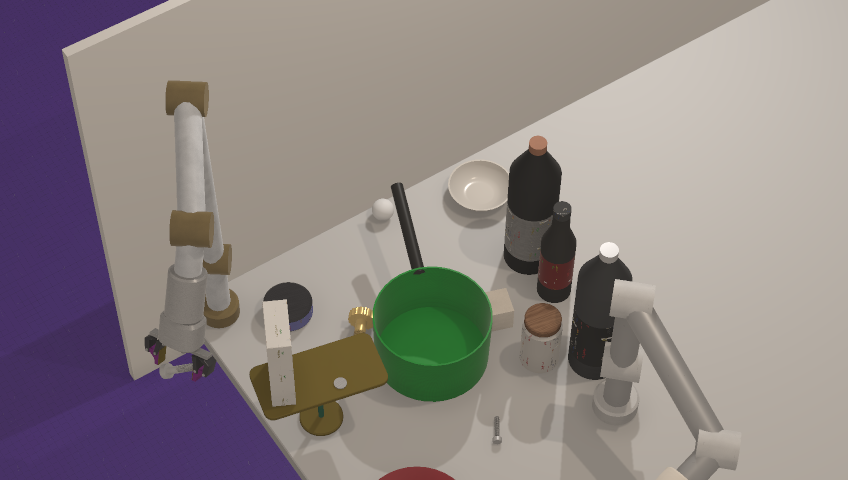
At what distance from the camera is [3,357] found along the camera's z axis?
3.996m

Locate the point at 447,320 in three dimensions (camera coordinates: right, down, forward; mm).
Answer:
(41, 139, 3310)

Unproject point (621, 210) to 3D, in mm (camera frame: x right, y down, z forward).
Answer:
(356, -53, 3462)

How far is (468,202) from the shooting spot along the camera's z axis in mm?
3465

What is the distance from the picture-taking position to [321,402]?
120.41 inches

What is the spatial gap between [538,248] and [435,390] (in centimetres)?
32.2

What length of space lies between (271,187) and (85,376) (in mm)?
592

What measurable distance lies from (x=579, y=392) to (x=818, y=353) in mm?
421

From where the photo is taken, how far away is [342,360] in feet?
10.192

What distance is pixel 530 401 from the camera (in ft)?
10.559

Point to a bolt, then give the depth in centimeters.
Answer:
(171, 370), 286.0 centimeters

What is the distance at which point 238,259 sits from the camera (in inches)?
152.64

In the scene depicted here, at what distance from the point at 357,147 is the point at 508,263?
589 millimetres

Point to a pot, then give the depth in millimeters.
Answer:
(430, 324), 3305 millimeters

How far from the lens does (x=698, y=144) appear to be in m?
3.556

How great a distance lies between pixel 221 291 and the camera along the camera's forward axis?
323.8 cm

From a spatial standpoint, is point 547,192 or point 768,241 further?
point 768,241

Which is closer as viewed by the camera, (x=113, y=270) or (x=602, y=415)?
(x=602, y=415)

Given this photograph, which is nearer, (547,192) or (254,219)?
(547,192)
